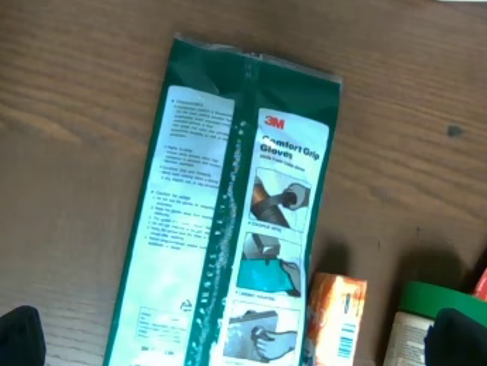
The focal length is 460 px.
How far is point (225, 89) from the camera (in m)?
0.343
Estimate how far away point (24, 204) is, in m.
0.353
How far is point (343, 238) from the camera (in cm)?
38.2
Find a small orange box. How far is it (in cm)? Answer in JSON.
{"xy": [336, 291], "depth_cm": 32.2}
